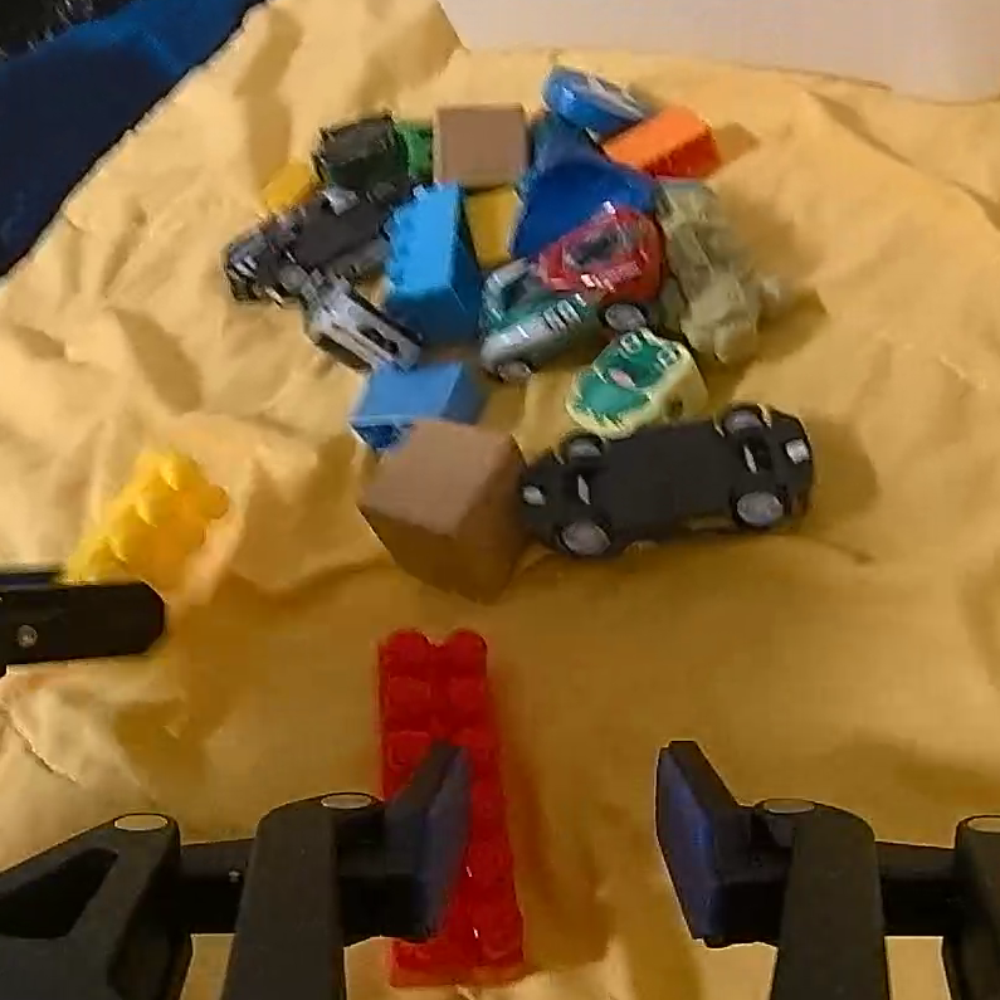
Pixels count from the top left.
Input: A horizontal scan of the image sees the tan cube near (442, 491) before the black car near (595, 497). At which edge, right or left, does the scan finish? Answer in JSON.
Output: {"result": "right"}
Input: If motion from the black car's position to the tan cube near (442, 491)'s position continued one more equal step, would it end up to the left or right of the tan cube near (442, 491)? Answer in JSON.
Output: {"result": "left"}
